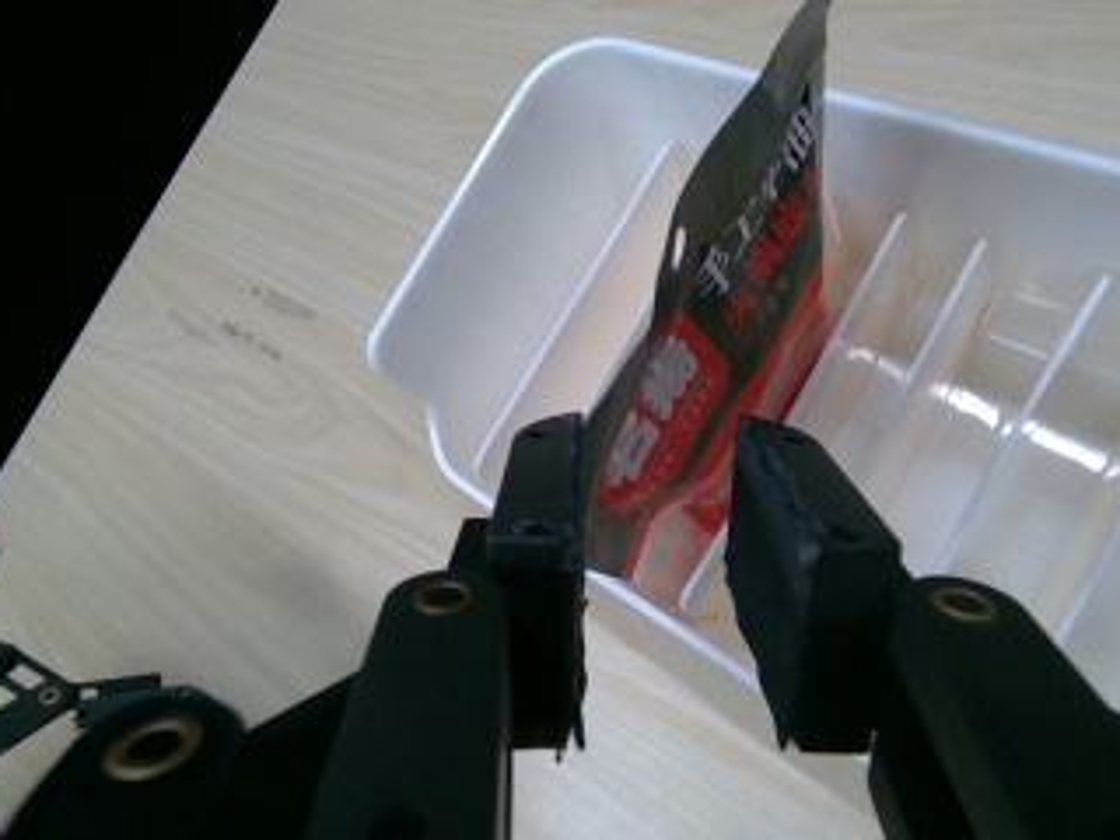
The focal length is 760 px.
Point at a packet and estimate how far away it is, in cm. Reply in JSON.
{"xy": [722, 358], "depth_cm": 16.7}
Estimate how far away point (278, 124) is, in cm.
42.9
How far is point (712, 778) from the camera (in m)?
0.245
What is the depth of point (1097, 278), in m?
0.193
